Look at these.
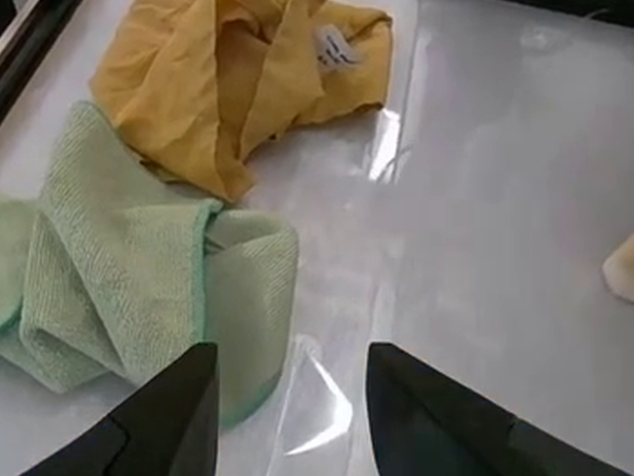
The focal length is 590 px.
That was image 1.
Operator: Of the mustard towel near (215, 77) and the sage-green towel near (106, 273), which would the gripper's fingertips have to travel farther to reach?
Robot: mustard towel
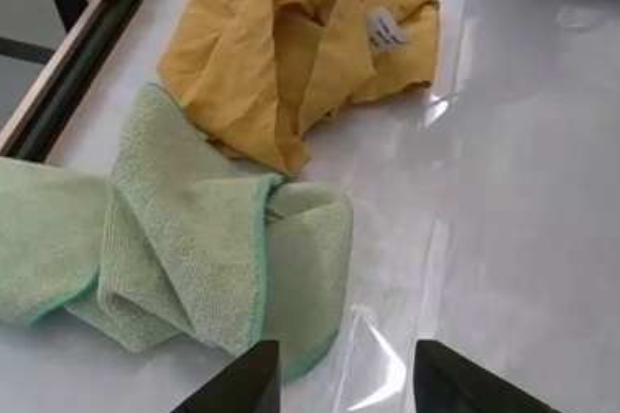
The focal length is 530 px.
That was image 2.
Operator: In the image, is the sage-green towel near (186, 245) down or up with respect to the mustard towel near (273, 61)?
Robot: down
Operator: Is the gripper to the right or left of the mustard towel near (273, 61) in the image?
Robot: right
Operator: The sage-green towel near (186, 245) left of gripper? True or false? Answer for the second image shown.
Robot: True.
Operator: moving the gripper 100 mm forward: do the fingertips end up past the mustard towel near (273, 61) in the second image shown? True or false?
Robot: False.
